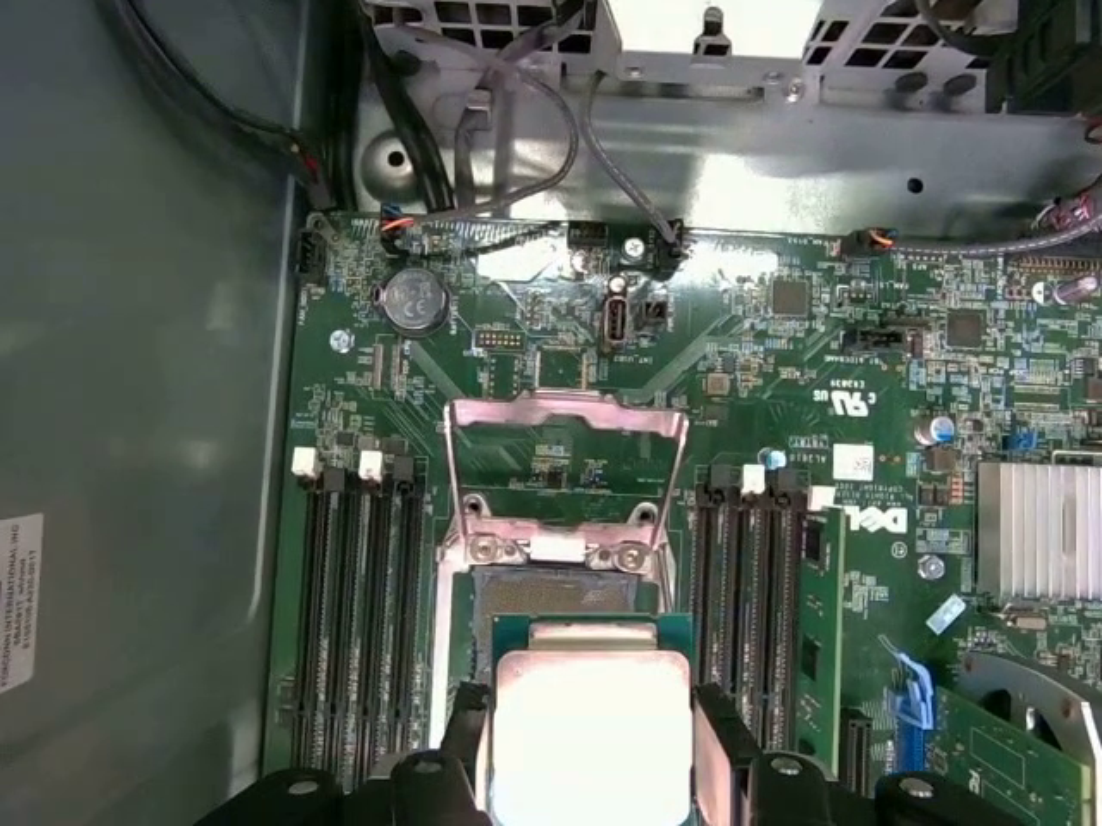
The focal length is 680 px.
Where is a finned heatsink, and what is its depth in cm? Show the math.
Position in the image: (1042, 525)
Edges: (1039, 465), (1039, 597)
Size in the image = 597 - 465 = 132 px
Physical size ≈ 4.0 cm
Depth = focal length * physical size / size in the image = 680 * 4.0 / 132 = 20.6 cm
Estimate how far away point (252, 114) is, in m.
0.173
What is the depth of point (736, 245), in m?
0.225
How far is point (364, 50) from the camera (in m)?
0.242
